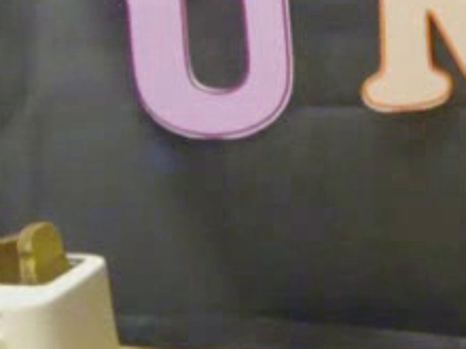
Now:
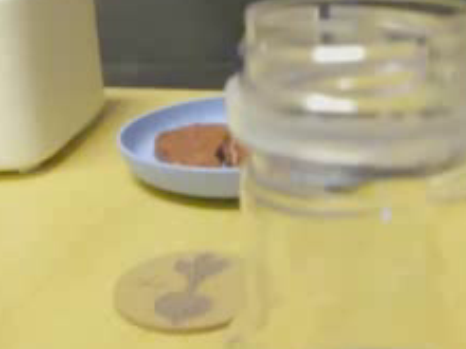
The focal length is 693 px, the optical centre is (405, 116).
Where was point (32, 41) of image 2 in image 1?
[60, 337]
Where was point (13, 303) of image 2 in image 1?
out of view
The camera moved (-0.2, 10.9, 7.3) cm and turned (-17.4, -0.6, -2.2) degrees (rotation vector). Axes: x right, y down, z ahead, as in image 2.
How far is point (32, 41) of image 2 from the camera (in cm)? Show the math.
Same point in image 1: (60, 337)
Lens distortion: too large to triangulate
Depth: about 48.8 cm
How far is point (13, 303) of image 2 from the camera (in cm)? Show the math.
Same point in image 1: out of view, so can't triangulate
Depth: about 31.6 cm
